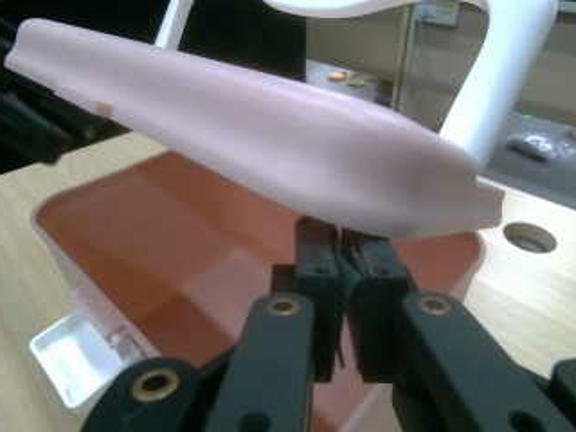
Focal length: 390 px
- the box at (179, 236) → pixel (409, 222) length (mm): 258
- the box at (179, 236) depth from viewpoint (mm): 316
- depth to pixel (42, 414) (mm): 264
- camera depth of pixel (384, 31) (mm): 1677
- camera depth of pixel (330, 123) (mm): 79
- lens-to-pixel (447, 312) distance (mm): 66
